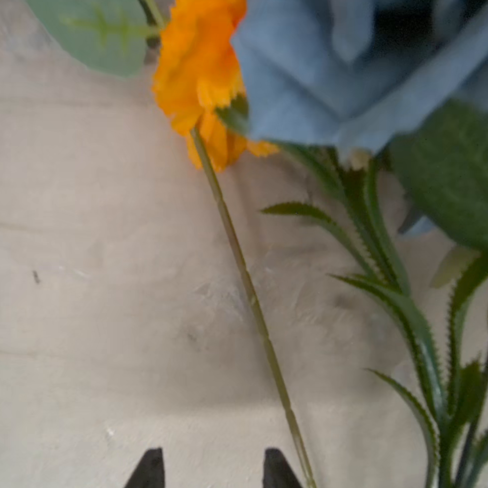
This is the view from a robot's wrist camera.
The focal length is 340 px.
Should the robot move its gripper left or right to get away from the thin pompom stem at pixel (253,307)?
left

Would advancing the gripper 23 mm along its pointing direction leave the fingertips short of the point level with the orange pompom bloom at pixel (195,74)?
yes

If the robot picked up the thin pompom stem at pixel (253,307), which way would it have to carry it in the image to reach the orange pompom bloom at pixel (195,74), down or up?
up

